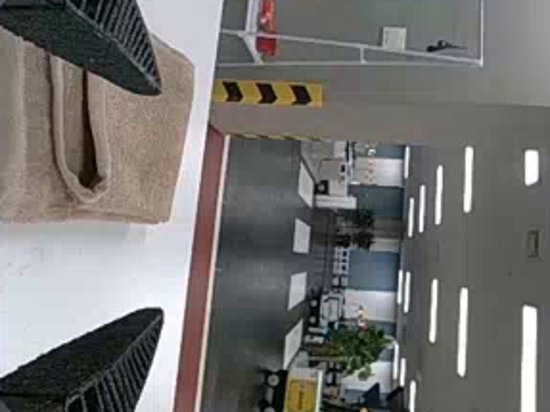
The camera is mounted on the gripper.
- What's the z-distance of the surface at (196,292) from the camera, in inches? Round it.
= 115
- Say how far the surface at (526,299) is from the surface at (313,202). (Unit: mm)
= 5396
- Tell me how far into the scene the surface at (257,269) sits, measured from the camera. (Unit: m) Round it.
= 4.53
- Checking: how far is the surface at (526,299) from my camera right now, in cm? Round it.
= 374
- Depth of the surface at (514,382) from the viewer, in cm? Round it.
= 391
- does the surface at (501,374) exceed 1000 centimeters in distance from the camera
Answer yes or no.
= No.
